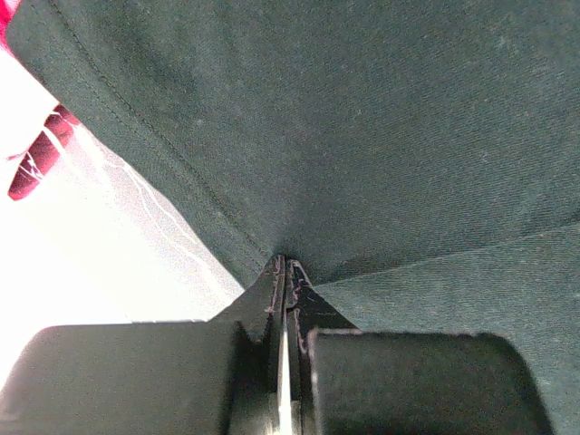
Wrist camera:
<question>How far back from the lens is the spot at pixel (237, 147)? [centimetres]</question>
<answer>~12.4 centimetres</answer>
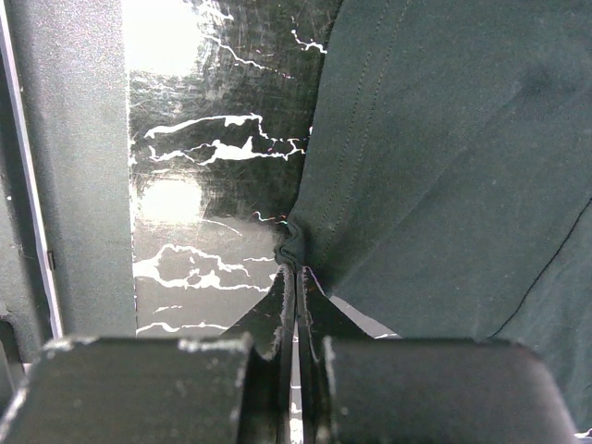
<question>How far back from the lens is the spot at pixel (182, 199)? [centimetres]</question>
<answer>~15.1 centimetres</answer>
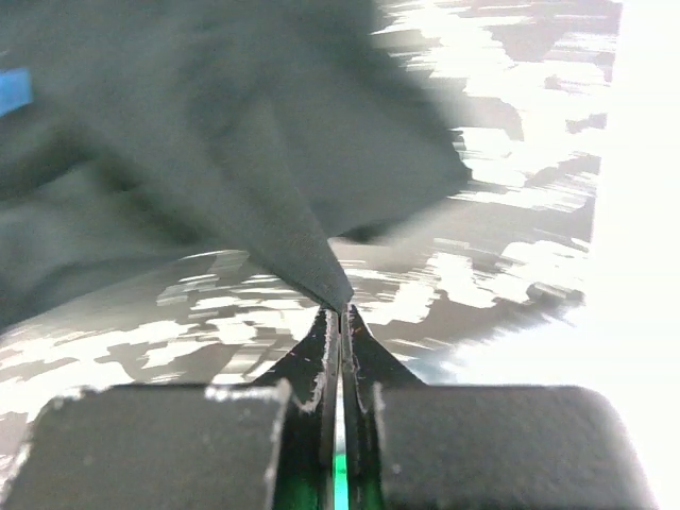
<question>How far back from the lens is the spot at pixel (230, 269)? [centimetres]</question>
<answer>~25.8 centimetres</answer>
